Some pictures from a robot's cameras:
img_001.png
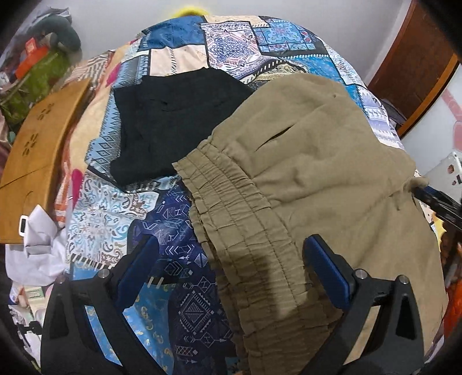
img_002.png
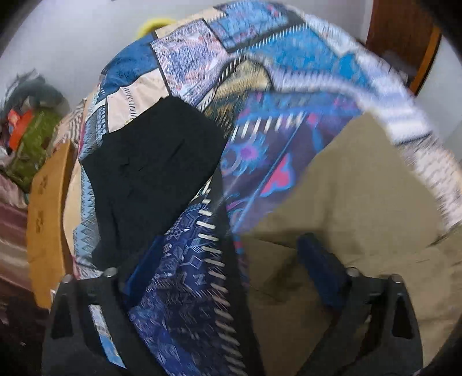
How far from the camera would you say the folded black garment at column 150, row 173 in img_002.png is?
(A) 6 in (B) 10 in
(B) 10 in
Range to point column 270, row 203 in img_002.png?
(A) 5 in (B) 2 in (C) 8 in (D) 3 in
(A) 5 in
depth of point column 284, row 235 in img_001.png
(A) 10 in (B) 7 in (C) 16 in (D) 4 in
(D) 4 in
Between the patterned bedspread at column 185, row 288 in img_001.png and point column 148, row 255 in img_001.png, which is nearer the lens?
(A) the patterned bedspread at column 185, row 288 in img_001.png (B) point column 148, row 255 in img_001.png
(B) point column 148, row 255 in img_001.png
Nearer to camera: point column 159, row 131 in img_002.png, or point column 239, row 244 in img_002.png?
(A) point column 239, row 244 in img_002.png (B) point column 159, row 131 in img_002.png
(A) point column 239, row 244 in img_002.png
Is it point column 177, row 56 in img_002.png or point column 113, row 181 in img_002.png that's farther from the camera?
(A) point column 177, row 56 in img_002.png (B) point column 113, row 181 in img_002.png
(A) point column 177, row 56 in img_002.png
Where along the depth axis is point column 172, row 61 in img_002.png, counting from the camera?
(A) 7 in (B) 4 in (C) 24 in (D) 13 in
(D) 13 in
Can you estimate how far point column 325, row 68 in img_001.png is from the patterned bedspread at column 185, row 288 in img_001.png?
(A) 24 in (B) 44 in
(A) 24 in
